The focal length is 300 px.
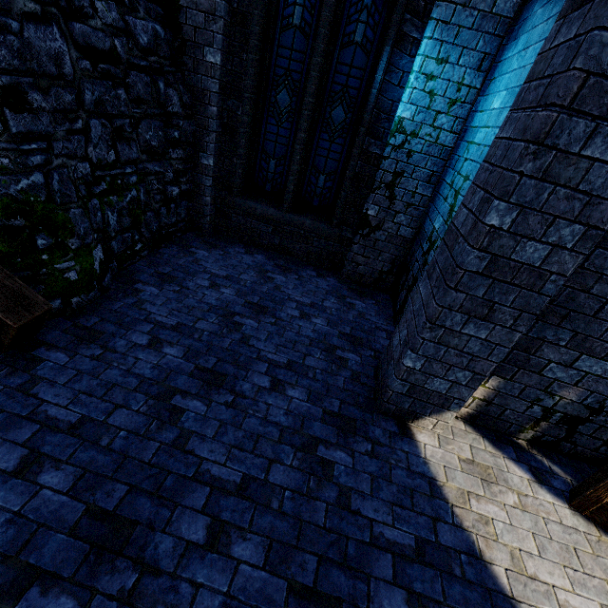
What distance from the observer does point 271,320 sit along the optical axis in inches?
174

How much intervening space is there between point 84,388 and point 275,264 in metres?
3.73

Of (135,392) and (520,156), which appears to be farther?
(135,392)

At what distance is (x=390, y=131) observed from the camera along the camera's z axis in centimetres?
468

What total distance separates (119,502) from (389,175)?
5255mm

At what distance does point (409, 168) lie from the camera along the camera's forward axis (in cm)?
485

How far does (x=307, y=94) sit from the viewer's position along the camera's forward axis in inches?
188

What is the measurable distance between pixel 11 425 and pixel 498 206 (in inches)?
163

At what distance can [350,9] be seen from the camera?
14.9 ft

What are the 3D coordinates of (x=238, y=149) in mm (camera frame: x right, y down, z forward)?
(-1157, -2745, 5406)

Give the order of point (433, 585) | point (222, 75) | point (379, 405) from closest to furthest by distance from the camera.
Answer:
point (433, 585)
point (379, 405)
point (222, 75)

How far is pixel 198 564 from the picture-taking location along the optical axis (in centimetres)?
204

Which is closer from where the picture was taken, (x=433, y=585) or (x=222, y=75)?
(x=433, y=585)

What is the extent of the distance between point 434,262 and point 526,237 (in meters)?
0.91

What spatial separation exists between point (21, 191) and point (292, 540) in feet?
12.8

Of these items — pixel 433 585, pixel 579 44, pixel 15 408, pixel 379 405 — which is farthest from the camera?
pixel 379 405

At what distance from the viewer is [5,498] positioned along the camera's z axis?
2.08m

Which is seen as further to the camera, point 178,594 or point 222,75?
point 222,75

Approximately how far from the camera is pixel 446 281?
2.62 metres

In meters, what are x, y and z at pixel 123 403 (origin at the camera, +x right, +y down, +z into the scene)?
(-1.69, 0.93, 2.84)

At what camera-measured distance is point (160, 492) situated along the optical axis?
2.32m

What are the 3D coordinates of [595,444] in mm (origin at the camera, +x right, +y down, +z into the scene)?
(3291, 1584, 3436)

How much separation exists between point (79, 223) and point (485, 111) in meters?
5.25
